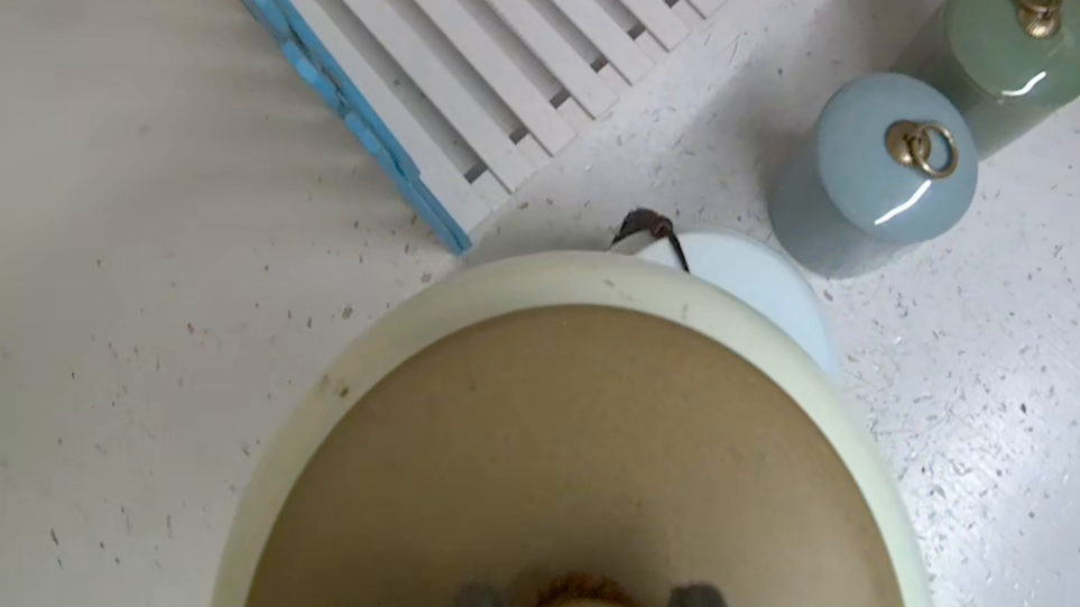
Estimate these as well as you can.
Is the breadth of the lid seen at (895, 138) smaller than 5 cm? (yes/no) no
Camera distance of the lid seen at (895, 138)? 34.8 cm
